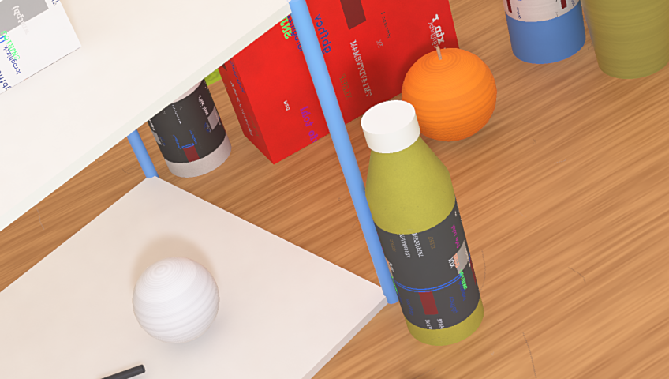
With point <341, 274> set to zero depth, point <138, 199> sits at 12.9 cm.
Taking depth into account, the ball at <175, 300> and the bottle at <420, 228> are 17.3 cm apart.
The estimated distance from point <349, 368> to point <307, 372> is 2.6 cm.
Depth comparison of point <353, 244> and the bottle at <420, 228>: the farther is point <353, 244>.
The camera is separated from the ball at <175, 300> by 68.1 cm.
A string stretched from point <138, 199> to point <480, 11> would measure 34.1 cm.
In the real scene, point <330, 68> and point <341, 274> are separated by 18.7 cm, point to point.
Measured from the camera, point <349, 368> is 67.0 cm away.
